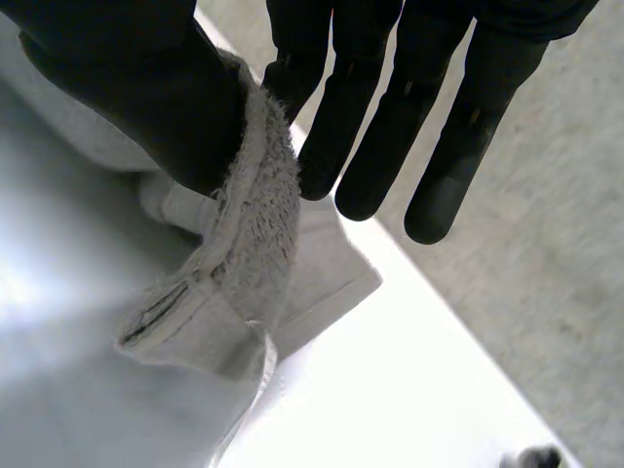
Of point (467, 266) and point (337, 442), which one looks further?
point (467, 266)

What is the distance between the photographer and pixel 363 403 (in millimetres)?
261

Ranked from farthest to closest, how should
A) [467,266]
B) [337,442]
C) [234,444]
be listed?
1. [467,266]
2. [337,442]
3. [234,444]

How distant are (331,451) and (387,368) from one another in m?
0.119

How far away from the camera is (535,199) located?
1.746 feet

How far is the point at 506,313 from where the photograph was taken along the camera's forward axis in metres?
0.554

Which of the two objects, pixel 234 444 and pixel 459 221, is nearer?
pixel 234 444

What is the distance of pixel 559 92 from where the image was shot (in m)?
0.515

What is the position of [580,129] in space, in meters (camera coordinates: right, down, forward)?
(0.361, -0.135, 0.505)

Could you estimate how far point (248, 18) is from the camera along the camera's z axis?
0.753m

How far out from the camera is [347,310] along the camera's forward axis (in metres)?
0.336

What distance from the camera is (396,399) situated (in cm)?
29.4

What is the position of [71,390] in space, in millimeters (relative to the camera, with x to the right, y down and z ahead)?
(-88, 59, 140)

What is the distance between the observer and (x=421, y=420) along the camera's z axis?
0.298m

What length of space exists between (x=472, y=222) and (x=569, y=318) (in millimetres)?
180

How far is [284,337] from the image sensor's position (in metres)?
0.251

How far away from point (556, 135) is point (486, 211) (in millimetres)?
135

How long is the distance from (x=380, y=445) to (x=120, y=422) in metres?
0.166

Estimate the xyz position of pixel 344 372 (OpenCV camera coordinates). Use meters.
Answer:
(0.025, 0.100, 0.270)

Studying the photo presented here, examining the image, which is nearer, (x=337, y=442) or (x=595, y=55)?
(x=337, y=442)

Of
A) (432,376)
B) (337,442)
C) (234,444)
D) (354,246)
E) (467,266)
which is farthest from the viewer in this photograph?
(467,266)

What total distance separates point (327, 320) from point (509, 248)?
0.374m

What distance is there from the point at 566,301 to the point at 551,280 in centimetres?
3.4
